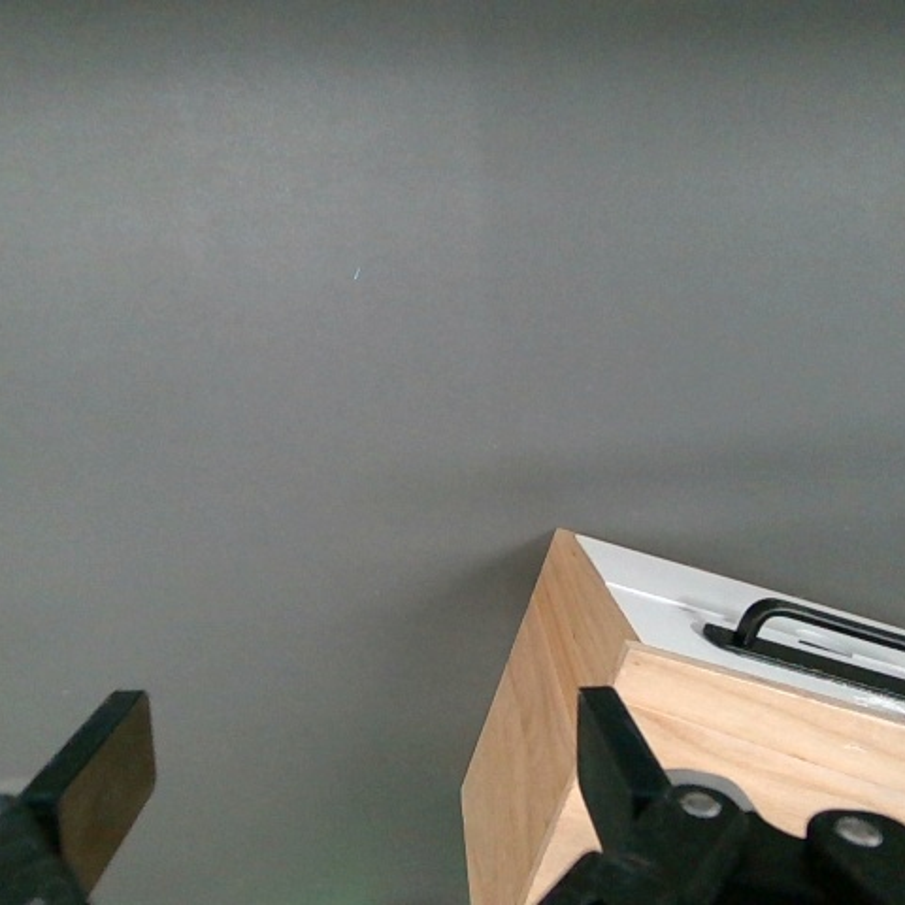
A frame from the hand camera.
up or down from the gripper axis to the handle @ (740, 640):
down
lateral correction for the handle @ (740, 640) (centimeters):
21 to the right
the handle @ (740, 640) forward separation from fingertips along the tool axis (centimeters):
27
